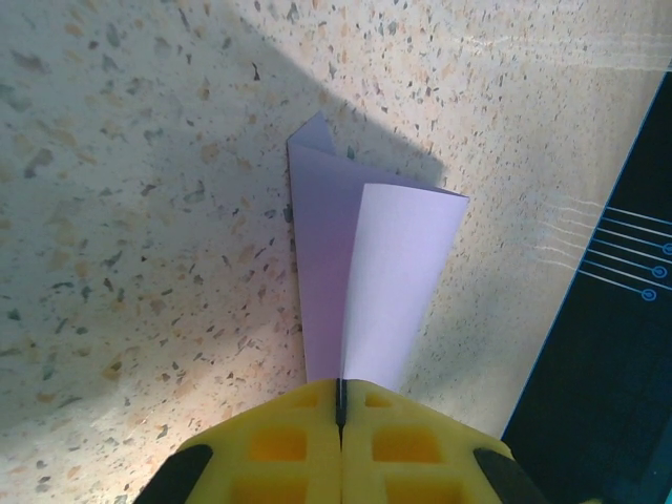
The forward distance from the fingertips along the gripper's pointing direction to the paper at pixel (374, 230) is 4.2 centimetres.
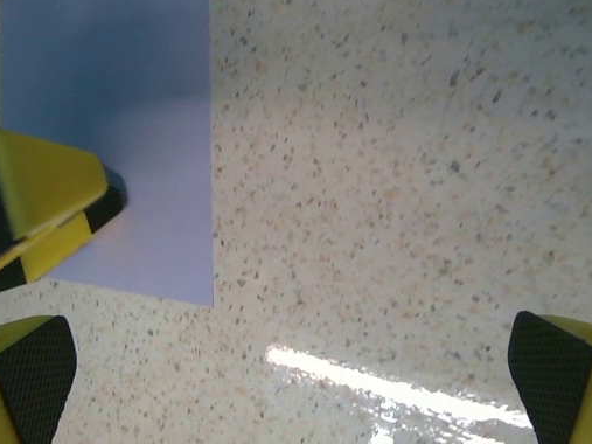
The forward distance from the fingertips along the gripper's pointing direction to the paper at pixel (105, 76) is 19.4 centimetres.
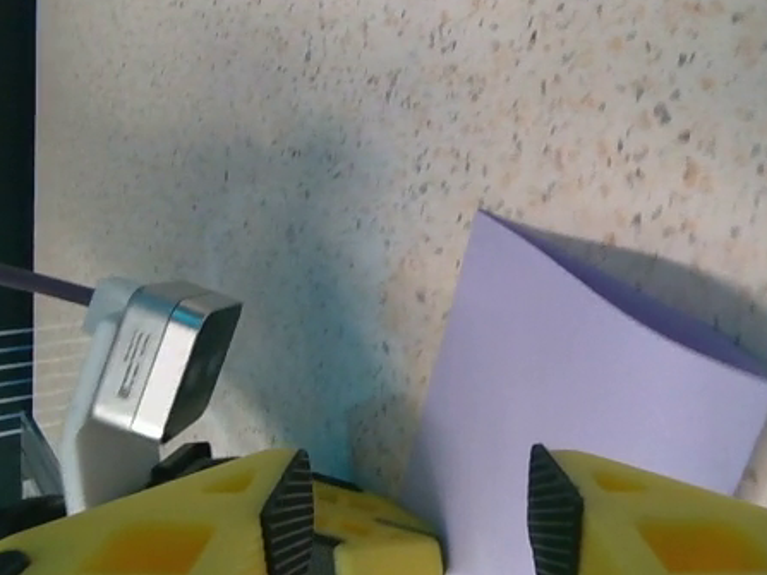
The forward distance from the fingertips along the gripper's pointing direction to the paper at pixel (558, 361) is 7.4 centimetres.
